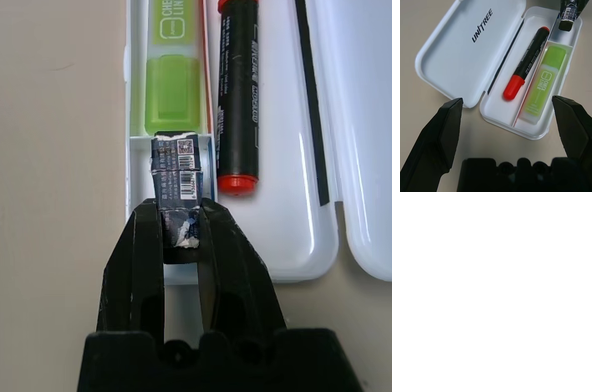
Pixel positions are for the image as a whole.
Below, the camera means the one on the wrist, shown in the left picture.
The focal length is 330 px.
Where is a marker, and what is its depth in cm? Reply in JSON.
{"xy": [239, 91], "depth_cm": 14.6}
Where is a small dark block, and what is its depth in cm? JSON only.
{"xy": [177, 170], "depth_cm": 11.2}
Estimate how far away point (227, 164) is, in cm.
14.0
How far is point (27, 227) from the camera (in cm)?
15.3
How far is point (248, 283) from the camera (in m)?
0.079
